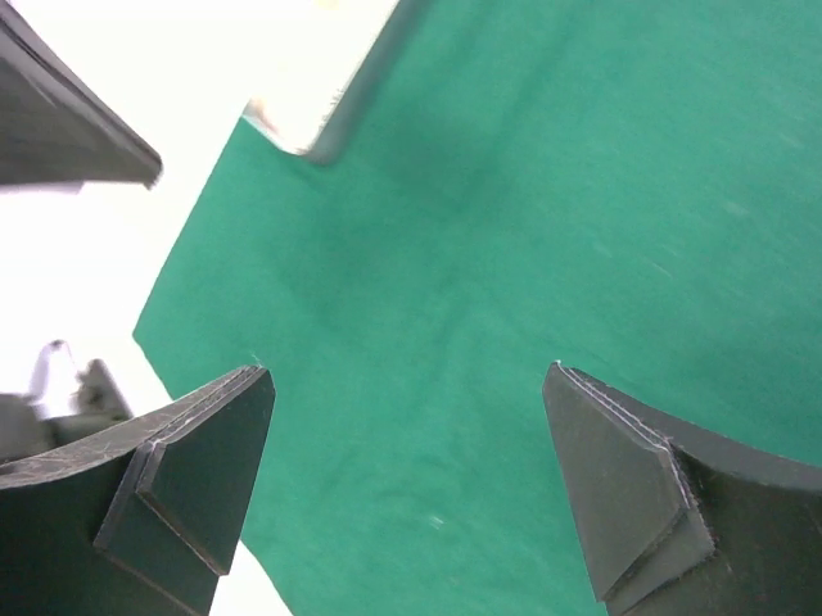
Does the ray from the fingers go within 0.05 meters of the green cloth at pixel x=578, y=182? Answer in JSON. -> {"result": false}
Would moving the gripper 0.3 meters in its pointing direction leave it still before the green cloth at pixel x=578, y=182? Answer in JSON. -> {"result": false}
